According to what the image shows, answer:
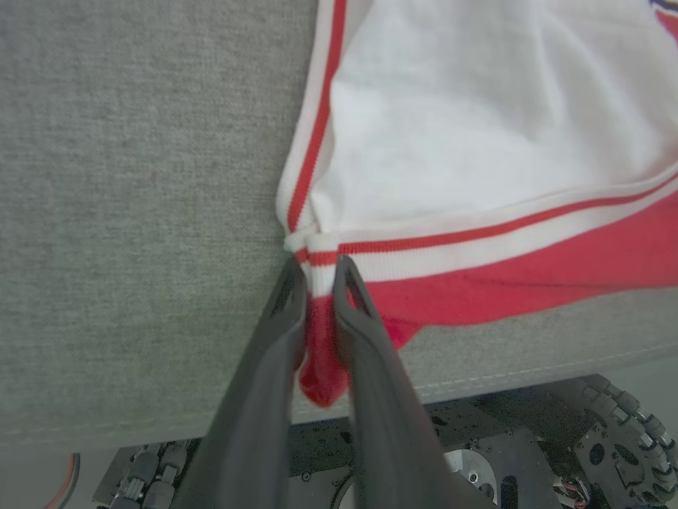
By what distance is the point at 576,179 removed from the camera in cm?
13.2

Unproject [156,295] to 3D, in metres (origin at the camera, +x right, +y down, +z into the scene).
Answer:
(-0.052, 0.012, 0.095)

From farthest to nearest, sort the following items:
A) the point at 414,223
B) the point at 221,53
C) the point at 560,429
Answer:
the point at 560,429 > the point at 414,223 > the point at 221,53

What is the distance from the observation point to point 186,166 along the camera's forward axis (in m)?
0.091

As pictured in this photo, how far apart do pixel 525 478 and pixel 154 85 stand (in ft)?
1.731

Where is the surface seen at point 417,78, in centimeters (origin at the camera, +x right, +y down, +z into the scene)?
(2.4, -5.4, 10.5)

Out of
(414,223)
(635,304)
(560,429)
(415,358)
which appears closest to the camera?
(414,223)

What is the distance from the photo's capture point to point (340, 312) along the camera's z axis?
0.081 metres

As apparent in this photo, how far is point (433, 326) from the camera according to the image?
133 mm

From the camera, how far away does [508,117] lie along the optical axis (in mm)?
118

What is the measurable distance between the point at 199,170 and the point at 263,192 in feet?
0.061

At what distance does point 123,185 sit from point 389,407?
8.4cm

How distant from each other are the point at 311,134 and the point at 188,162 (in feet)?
0.116

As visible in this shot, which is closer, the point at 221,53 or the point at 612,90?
the point at 221,53

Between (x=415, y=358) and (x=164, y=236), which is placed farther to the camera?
(x=415, y=358)

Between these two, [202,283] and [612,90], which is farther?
[612,90]

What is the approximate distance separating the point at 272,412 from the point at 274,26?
0.318ft

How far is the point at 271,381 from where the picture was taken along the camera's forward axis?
0.065 metres

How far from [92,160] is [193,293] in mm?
45

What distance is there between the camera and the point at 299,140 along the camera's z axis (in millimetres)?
97

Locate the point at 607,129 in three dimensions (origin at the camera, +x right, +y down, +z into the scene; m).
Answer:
(0.097, -0.045, 0.128)

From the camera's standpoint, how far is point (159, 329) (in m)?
0.097

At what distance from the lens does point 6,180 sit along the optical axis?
0.257ft
